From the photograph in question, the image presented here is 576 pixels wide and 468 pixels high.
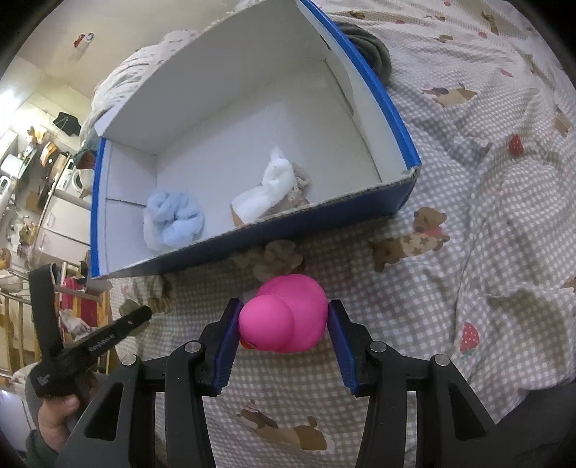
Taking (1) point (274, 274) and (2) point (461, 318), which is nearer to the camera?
(2) point (461, 318)

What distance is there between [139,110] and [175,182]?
0.429 feet

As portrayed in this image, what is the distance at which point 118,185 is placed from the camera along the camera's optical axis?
254mm

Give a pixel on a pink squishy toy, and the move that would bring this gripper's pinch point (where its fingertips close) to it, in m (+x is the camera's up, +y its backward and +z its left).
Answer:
(284, 313), offset (0.008, 0.034, 0.002)

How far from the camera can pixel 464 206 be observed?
14.3 cm

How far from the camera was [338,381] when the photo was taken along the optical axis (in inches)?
5.31

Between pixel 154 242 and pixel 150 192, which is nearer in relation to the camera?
pixel 154 242

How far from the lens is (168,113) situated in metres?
0.244

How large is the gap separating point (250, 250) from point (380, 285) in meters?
0.113

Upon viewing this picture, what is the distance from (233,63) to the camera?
19.0cm

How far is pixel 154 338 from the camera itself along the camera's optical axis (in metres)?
0.253

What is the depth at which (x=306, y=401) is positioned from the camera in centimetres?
14.1

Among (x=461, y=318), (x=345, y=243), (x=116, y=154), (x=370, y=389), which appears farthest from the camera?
(x=116, y=154)

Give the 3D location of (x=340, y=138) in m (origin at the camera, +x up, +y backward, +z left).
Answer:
(0.113, -0.201, -0.055)

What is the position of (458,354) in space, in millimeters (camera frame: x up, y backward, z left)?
(-72, -105, -119)

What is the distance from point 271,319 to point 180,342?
203mm

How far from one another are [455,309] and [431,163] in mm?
137

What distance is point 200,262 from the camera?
0.229 metres
